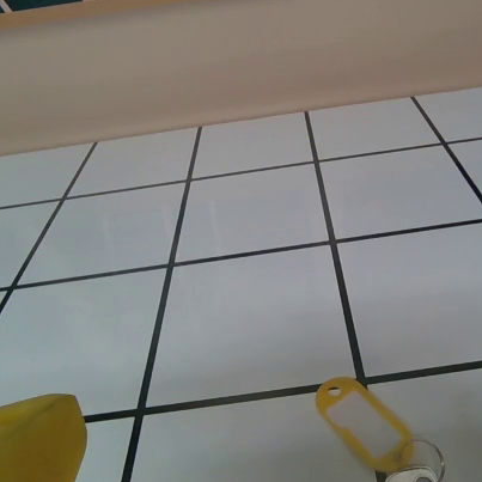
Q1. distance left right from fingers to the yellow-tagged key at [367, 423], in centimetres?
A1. right by 2.3 cm

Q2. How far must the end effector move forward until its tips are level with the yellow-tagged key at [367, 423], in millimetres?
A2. ~71 mm

